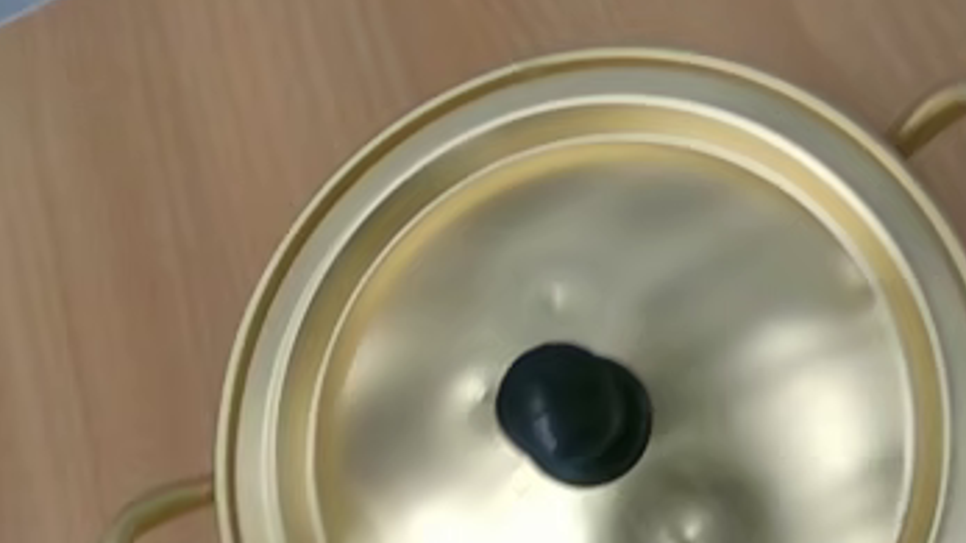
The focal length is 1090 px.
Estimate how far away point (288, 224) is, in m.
0.352
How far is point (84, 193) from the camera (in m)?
0.375
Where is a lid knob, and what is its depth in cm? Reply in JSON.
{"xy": [574, 407], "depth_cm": 20.5}
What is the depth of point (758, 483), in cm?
22.5
